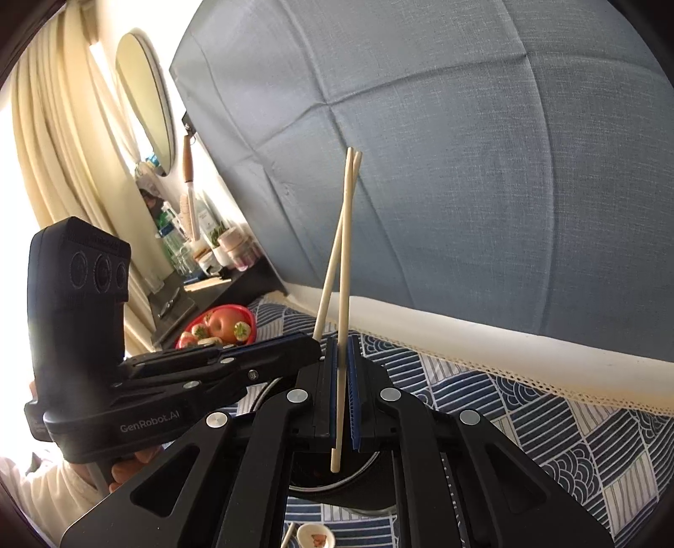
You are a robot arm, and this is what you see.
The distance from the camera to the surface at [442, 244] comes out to 10.7 in.
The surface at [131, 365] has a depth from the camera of 4.8 in.
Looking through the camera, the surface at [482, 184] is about 7.6 in away.
